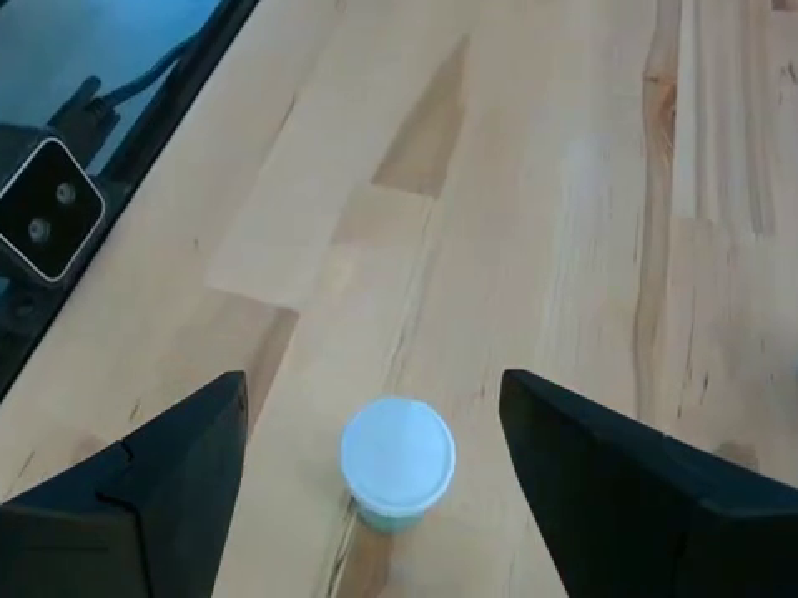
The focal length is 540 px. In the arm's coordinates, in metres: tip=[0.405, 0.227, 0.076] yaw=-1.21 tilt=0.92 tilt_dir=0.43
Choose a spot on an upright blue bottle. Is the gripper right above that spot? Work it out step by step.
Upright blue bottle: at (396, 460)
Where the gripper would land: (384, 425)
Offset right in the image ~ 0.002 m
Offset up in the image ~ -0.008 m
Image right, in the arm's axes = (cos(yaw), sin(yaw)) = (cos(-1.21), sin(-1.21)) = (0.353, -0.936)
Image up, in the arm's axes = (-sin(yaw), cos(yaw)) = (0.936, 0.353)
Move = offset right * image right + offset up * image up = 0.002 * (0.353, -0.936) + (-0.008) * (0.936, 0.353) = (-0.007, -0.005) m
Goal = tip + move = (0.405, 0.227) + (-0.007, -0.005) = (0.398, 0.222) m
Distance to move = sqrt((-0.007)**2 + (-0.005)**2) = 0.009 m
Lined up (within 0.02 m)? 0.009 < 0.02, so yes
